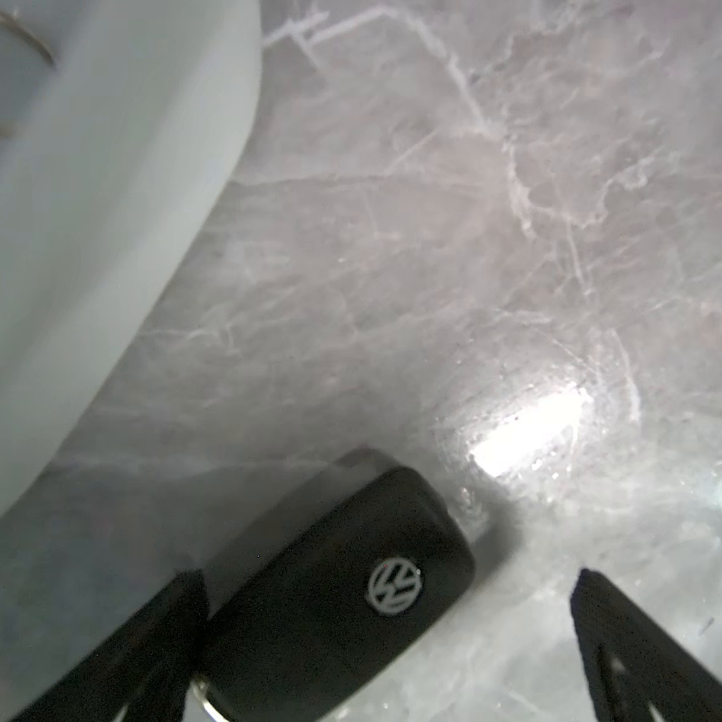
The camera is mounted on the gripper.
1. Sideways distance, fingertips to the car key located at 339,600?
0.013 m to the left
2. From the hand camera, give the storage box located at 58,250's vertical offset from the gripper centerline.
0.070 m up
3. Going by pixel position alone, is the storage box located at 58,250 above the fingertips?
yes
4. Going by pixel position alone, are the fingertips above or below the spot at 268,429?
below
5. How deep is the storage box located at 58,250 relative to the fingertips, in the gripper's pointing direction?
0.024 m
